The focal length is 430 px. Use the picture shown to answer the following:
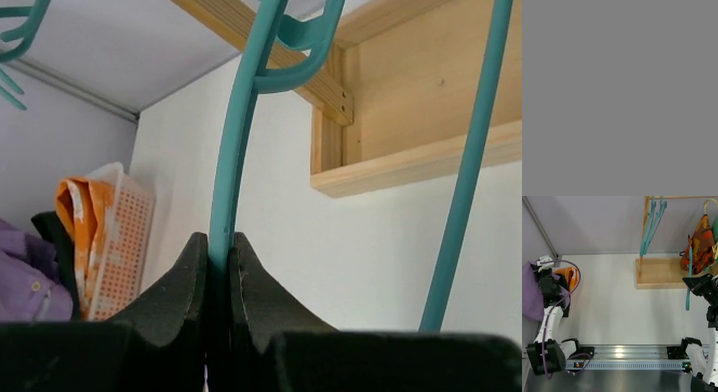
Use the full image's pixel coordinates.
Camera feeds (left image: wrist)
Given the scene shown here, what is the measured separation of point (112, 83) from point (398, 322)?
2.713ft

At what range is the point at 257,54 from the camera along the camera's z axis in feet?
0.392

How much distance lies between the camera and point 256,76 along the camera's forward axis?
12.0 centimetres

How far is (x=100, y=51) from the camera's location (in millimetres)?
865

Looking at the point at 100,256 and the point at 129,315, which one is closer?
the point at 129,315

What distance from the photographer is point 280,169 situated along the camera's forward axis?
63.3 cm

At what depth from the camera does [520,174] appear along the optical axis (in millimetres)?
407

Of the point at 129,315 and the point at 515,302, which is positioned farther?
the point at 515,302

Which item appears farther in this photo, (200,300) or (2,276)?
(2,276)

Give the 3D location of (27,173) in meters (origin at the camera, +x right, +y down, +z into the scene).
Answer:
(-0.519, -0.049, 0.901)

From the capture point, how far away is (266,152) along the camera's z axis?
666 mm

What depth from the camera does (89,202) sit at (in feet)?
2.287

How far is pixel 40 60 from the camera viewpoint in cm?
91.2

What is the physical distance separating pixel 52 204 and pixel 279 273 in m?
0.620

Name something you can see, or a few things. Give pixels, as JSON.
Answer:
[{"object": "teal hanger", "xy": [237, 135]}]

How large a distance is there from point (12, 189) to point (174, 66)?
44.0cm

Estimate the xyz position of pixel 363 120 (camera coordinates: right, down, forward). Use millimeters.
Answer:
(130, -96, 547)

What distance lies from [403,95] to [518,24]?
0.428ft
